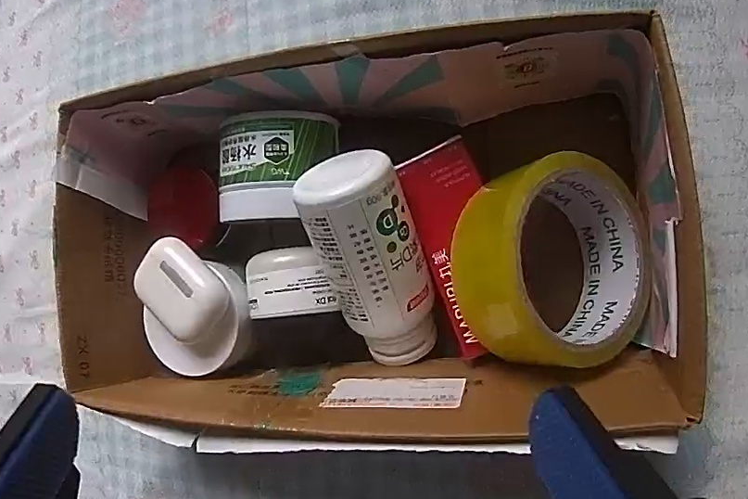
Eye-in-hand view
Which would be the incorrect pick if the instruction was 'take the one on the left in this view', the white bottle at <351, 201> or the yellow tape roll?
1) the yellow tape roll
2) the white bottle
1)
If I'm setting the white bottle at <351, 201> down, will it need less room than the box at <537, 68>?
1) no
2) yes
2)
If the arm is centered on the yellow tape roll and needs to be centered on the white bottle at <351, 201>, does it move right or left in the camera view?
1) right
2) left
2)
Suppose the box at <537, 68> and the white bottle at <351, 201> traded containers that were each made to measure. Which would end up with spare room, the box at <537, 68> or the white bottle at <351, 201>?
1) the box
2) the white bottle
2)
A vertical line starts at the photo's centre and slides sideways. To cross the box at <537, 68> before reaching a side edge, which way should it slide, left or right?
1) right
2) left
1)
